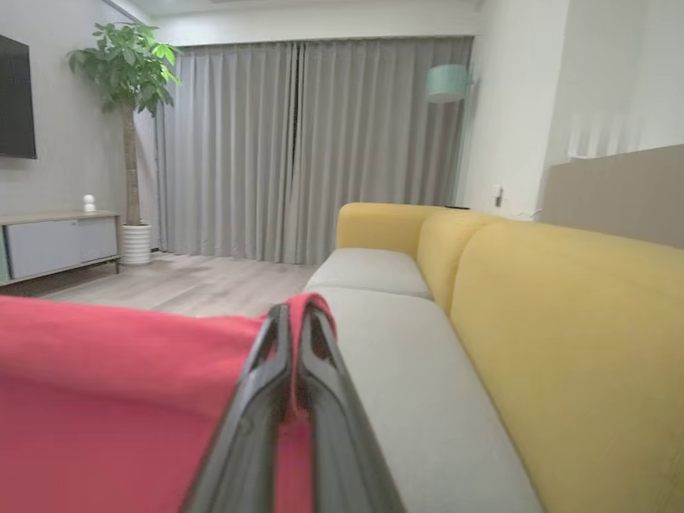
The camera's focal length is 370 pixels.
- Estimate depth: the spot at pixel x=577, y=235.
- About 0.860 metres.
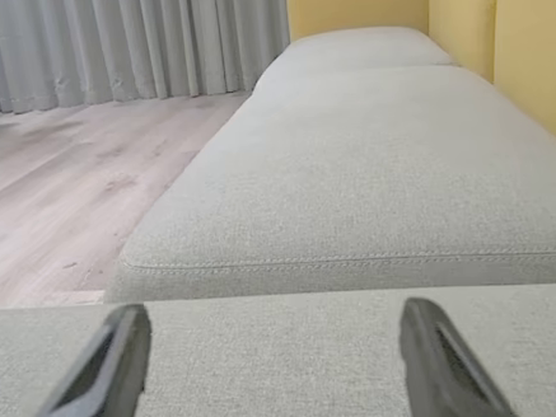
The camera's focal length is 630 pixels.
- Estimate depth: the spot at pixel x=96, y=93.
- About 3.791 metres.
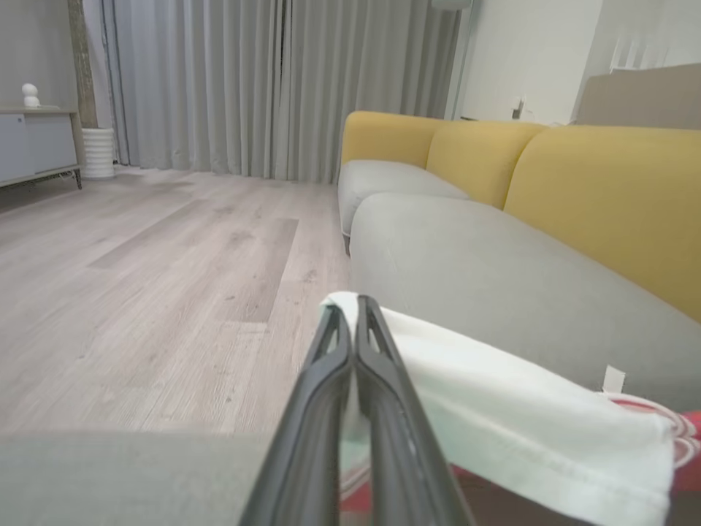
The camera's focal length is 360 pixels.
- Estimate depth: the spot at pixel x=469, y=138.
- About 1.832 metres.
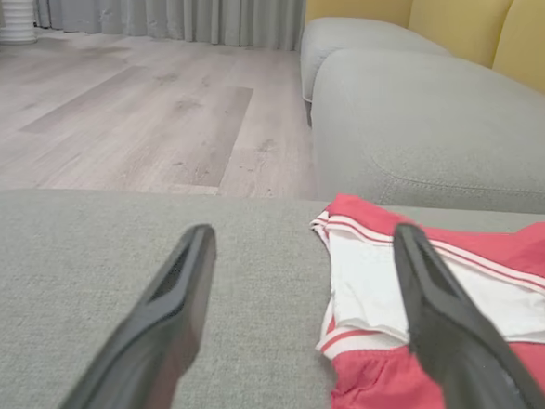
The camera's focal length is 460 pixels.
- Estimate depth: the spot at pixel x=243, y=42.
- About 3.488 metres.
